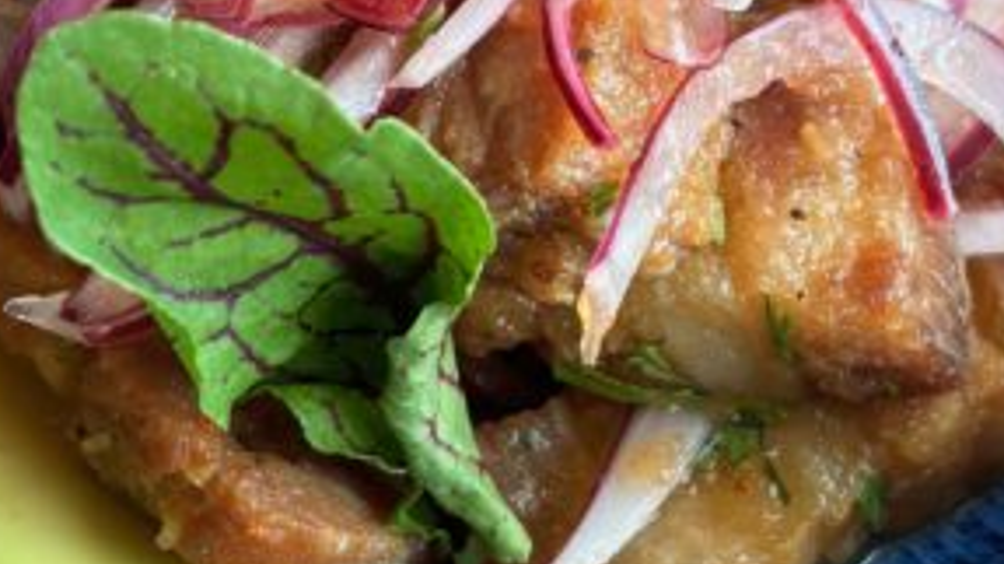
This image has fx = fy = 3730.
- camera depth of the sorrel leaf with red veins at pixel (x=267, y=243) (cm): 23.3
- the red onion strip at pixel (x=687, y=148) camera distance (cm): 24.1
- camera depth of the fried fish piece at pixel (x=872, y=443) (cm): 24.6
